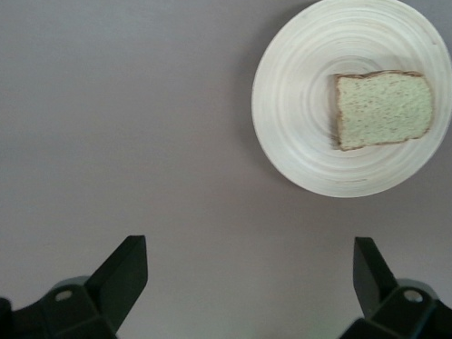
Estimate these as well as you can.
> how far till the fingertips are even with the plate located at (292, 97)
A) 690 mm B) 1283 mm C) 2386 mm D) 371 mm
D)
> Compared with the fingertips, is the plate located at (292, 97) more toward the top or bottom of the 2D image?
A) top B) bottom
A)
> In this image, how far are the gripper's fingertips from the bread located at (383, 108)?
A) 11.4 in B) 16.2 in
B)
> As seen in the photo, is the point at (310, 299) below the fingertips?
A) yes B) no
A)
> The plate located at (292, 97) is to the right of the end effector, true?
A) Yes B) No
A)
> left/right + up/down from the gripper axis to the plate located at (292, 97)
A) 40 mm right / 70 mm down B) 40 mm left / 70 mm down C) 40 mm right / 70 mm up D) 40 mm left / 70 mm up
C)
